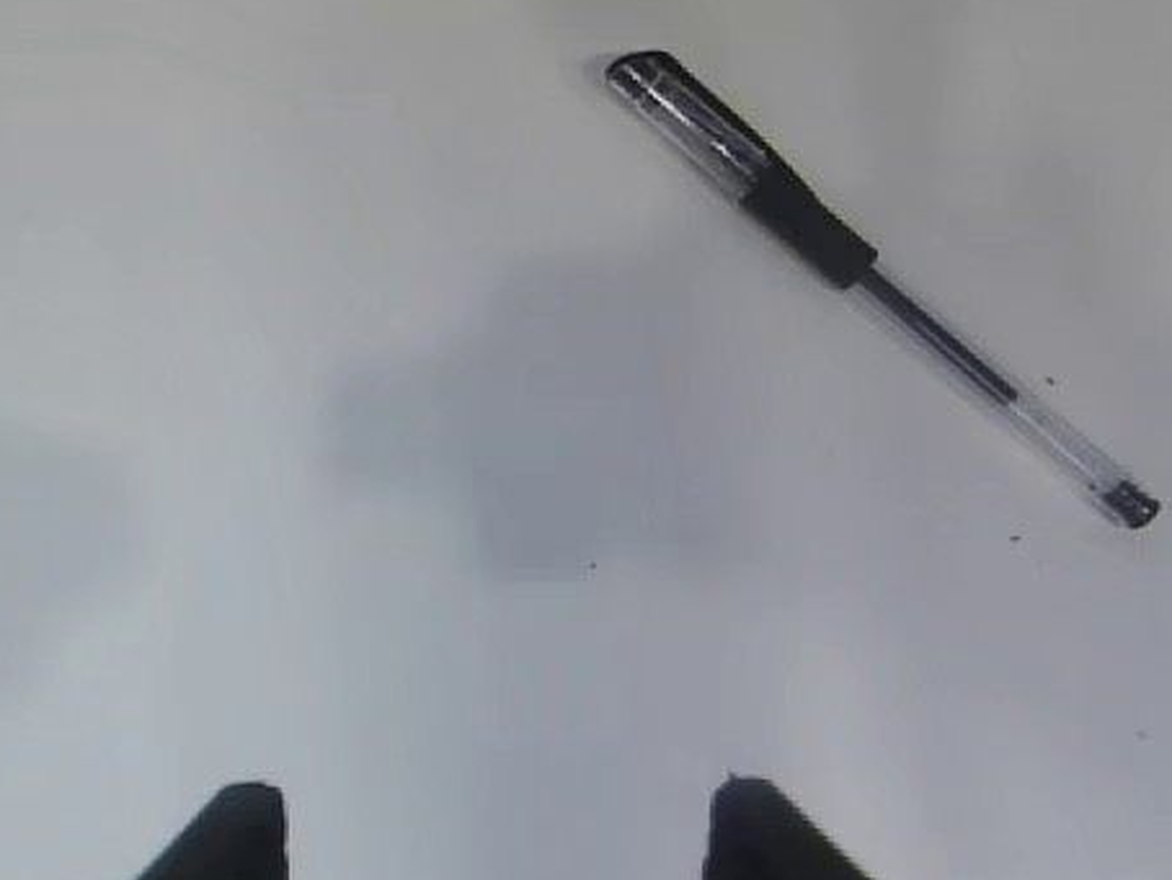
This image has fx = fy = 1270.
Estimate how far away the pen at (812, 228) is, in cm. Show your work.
Real size ≈ 15.2 cm
Edges: (625, 57), (1139, 527)
Size in the image = √((1139 − 625)² + (527 − 57)²) = 696 px
Distance from the camera = focal length × real size / size in the image = 1270 × 15.2 / 696 = 27.7 cm
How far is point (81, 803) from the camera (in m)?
0.25
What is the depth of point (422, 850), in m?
0.26
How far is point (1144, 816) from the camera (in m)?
0.28
